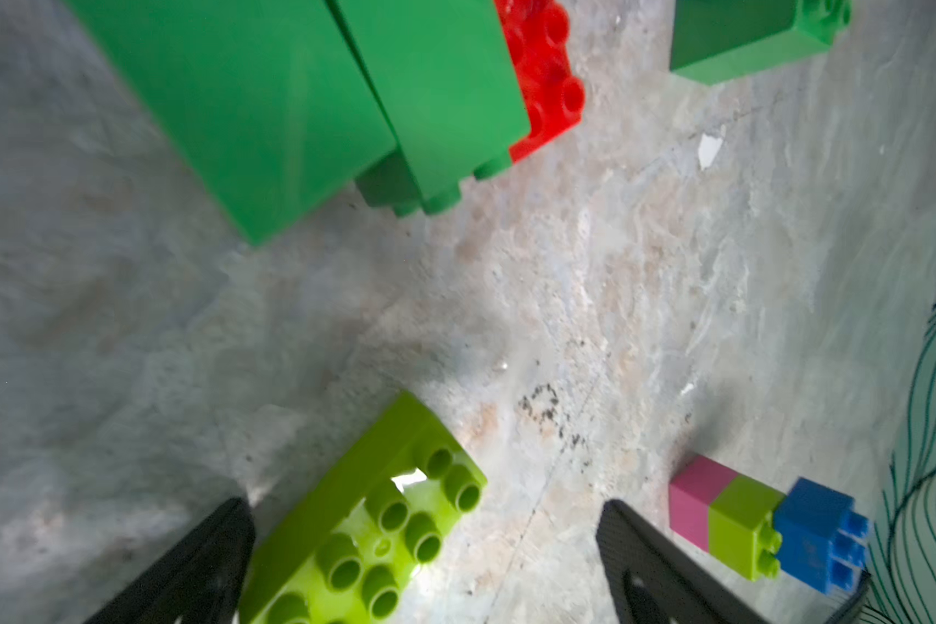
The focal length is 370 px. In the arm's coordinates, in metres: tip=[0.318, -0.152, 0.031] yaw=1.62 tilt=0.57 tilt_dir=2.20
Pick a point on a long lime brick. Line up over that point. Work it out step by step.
Long lime brick: pixel (376, 525)
Going straight down, the gripper lands at: (416, 500)
Offset right in the picture ~ -0.012 m
Offset up in the picture ~ -0.001 m
Picture right, in the arm's axes = (cos(yaw), sin(yaw)) = (cos(1.62), sin(1.62)) = (-0.049, 0.999)
Picture up, in the arm's axes = (-sin(yaw), cos(yaw)) = (-0.999, -0.049)
Move = offset right * picture right + offset up * picture up = -0.012 * (-0.049, 0.999) + (-0.001) * (-0.999, -0.049) = (0.002, -0.012) m
Goal = tip + move = (0.318, -0.152) + (0.002, -0.012) = (0.320, -0.164) m
Distance to move = sqrt(0.002**2 + (-0.012)**2) = 0.012 m
Lined up to begin with (within 0.02 m)? 0.012 < 0.02, so yes
